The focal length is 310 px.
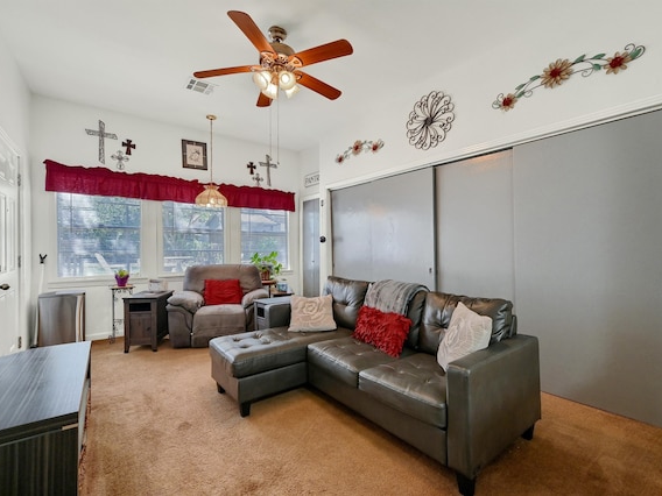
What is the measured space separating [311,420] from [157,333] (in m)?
2.57

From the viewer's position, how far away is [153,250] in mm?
4589

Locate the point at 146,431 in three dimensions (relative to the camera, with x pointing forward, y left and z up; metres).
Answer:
(2.12, 1.24, -1.24)

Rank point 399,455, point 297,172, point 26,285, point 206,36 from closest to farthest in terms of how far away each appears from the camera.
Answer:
point 399,455, point 206,36, point 26,285, point 297,172

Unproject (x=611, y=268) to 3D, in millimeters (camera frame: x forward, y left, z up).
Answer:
(2235, -2048, -149)

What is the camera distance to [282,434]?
2.05 metres

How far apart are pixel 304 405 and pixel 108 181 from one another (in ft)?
12.8

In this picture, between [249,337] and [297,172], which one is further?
[297,172]

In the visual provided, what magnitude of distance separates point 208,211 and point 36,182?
2016 millimetres

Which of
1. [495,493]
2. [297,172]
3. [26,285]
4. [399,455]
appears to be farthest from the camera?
[297,172]

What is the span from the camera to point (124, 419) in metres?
2.26

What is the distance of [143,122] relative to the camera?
454 cm

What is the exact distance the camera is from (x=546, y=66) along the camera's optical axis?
252 cm

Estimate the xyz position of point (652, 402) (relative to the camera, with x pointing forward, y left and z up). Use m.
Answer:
(2.07, -2.18, -1.05)

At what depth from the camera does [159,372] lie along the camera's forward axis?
3.12m

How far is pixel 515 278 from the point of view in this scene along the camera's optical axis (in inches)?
109

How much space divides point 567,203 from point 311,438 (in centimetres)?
259

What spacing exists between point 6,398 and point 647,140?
150 inches

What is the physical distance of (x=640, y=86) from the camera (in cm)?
206

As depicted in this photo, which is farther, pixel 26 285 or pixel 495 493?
pixel 26 285

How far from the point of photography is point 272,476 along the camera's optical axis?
1669 mm

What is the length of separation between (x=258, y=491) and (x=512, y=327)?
1.75 metres

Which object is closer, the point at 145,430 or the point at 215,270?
the point at 145,430
